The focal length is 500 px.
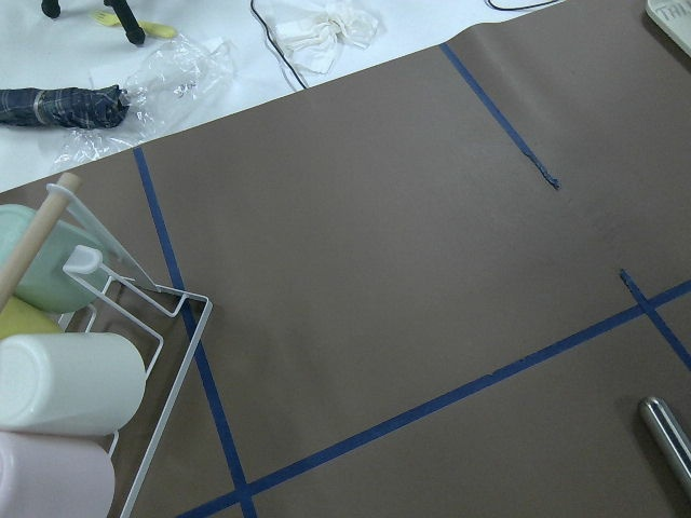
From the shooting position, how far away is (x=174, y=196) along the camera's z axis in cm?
54.8

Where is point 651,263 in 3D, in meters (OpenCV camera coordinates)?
(0.302, 0.002, 0.496)

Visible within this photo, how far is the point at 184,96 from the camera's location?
0.735m

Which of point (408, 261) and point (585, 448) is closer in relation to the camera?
point (585, 448)

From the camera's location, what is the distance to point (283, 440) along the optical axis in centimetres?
43.1

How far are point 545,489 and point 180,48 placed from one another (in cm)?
77.9

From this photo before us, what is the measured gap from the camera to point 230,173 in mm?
560

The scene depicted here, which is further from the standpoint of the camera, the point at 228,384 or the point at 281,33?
the point at 281,33

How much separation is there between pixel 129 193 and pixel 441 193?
34.1 centimetres

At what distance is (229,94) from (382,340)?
1.552 ft

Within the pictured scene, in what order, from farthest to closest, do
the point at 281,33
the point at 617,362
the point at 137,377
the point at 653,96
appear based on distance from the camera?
1. the point at 281,33
2. the point at 653,96
3. the point at 617,362
4. the point at 137,377

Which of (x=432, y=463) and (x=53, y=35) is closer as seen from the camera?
(x=432, y=463)

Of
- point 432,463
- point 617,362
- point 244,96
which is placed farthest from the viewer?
point 244,96

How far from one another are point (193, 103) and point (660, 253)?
62.4 cm

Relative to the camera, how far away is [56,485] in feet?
0.956

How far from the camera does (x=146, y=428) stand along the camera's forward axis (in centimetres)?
43.6

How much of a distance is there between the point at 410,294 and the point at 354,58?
0.466m

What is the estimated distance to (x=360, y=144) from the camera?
574 mm

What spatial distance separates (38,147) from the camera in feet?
2.335

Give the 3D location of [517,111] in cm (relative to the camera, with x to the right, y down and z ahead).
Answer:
(20.1, -17.6, 58.9)

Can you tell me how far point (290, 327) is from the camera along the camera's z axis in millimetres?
476

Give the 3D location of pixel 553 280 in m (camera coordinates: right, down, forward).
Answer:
(0.203, 0.018, 0.491)

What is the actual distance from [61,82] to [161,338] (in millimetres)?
566
